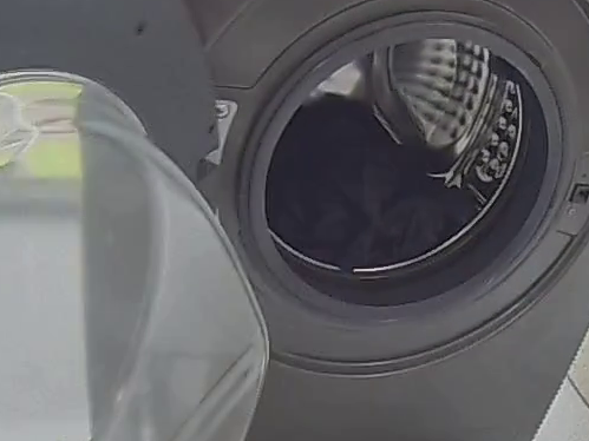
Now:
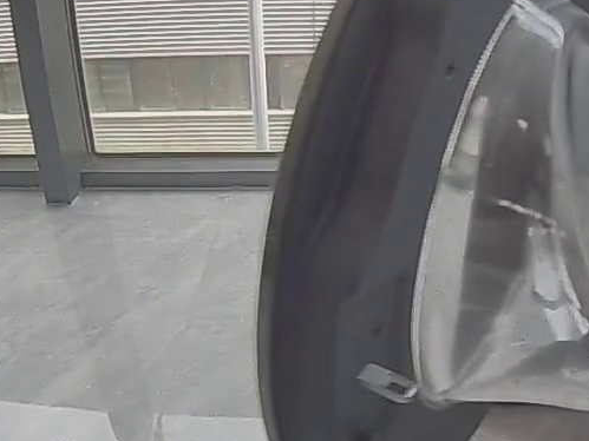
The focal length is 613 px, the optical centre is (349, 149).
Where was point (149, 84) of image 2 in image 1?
out of view
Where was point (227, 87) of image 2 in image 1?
out of view
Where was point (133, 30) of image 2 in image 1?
out of view
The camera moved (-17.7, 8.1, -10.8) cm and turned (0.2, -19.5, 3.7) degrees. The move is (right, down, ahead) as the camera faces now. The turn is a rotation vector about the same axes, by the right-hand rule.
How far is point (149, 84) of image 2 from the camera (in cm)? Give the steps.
In image 1: out of view, so can't triangulate
Depth: about 141.7 cm
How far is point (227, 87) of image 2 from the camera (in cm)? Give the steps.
In image 1: out of view, so can't triangulate
Depth: about 142.8 cm
